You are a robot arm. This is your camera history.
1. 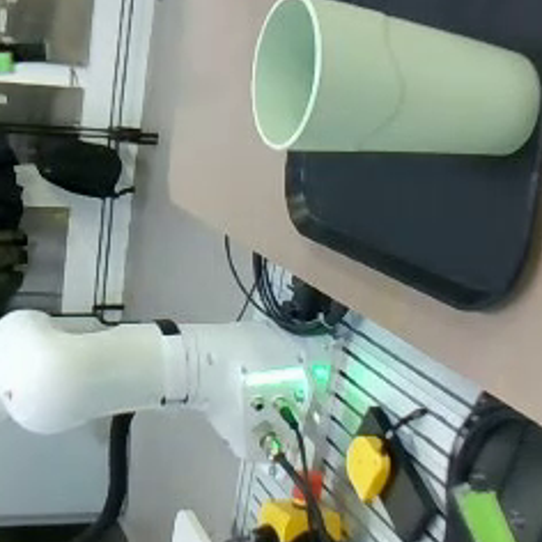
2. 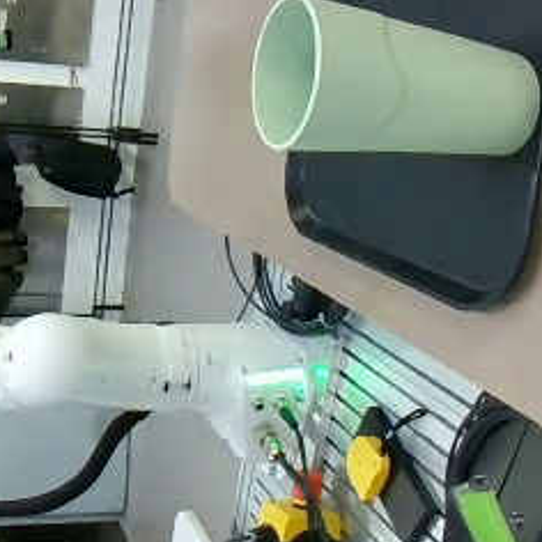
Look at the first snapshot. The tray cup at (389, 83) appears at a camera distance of 42.4 centimetres.
